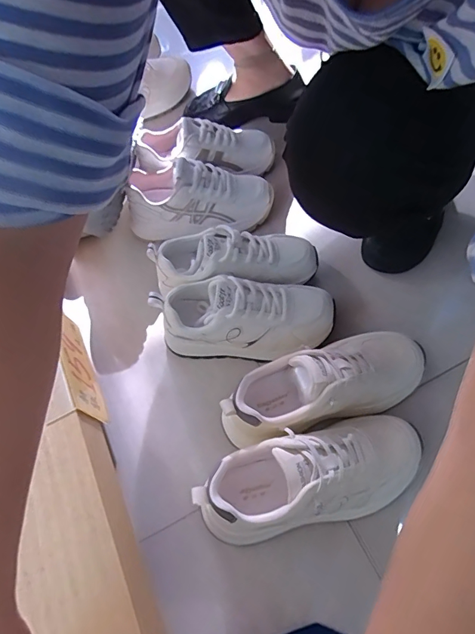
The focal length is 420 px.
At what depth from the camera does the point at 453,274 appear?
0.540m

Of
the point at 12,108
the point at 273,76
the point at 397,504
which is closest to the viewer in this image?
the point at 12,108

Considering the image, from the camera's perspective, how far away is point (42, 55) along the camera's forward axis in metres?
0.189

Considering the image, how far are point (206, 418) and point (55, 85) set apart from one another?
1.407 ft

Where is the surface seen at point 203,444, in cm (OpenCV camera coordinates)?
(-4.3, 16.2, 53.2)

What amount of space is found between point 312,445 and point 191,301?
10.38 inches

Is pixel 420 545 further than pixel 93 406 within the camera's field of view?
No

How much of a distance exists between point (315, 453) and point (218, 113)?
615 millimetres

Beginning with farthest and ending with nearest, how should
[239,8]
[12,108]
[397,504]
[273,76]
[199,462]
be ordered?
[273,76] > [239,8] > [199,462] > [397,504] > [12,108]

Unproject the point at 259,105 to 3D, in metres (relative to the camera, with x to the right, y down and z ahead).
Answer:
(0.040, -0.373, 0.739)

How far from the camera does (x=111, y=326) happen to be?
63.6 centimetres

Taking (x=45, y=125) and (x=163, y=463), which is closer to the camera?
(x=45, y=125)

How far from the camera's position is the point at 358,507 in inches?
17.38

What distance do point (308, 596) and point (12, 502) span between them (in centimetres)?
33.7

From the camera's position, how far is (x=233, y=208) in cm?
63.3

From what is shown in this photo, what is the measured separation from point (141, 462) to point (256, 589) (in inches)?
7.66

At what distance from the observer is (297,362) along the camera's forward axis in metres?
0.453

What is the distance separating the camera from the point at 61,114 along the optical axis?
20.0cm

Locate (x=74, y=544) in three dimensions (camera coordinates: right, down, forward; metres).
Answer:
(-0.159, 0.221, 0.406)

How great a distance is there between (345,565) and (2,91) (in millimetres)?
504

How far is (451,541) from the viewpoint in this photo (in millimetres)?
234

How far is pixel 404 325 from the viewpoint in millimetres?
547

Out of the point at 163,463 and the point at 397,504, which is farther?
the point at 163,463
